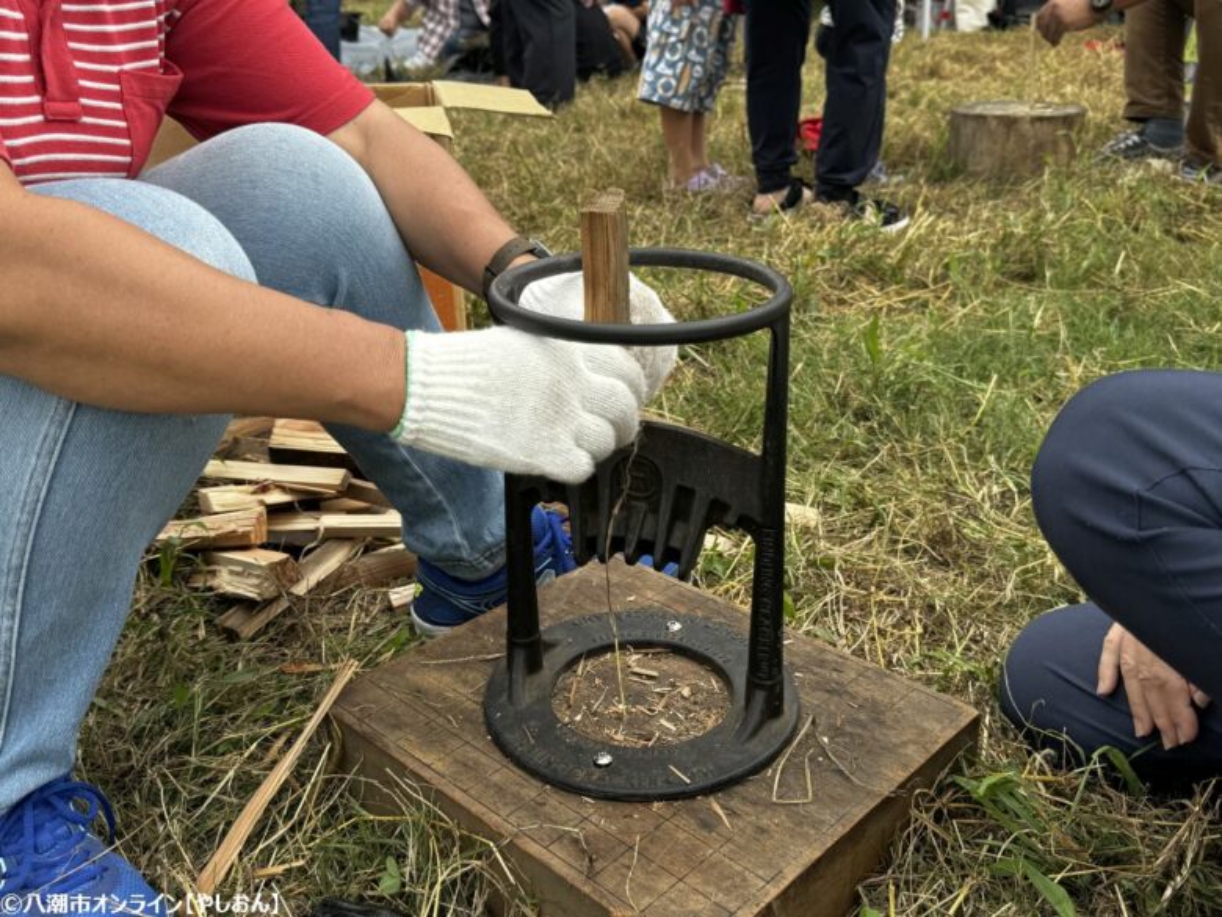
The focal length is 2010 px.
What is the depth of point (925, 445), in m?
2.015
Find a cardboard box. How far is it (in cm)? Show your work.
Position in the image: (423, 118)
Edges: (154, 146), (549, 115)
Apparent size = √((549 - 154)² + (146 - 115)²) = 396 px
Real size ≈ 40.6 cm
Depth = focal length × real size / apparent size = 2010 × 40.6 / 396 = 206.1 cm
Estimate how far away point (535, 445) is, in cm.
129.1
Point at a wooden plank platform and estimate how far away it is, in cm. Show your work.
Position in the image: (685, 834)
Edges: (347, 740), (929, 782)
Apparent size = √((929 - 347)² + (782 - 740)²) = 584 px
Real size ≈ 39.9 cm
Depth = focal length × real size / apparent size = 2010 × 39.9 / 584 = 137.3 cm
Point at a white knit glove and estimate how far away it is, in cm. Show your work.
Position in the image: (520, 400)
Edges: (408, 391), (636, 413)
Apparent size = √((636 - 408)² + (413 - 391)²) = 229 px
Real size ≈ 14.7 cm
Depth = focal length × real size / apparent size = 2010 × 14.7 / 229 = 129.0 cm
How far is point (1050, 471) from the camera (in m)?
1.327
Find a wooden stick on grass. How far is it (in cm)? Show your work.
Position in the image: (265, 792)
Edges: (199, 892), (353, 660)
Apparent size = √((353 - 199)² + (892 - 660)²) = 278 px
Real size ≈ 19.8 cm
Depth = focal length × real size / apparent size = 2010 × 19.8 / 278 = 143.2 cm
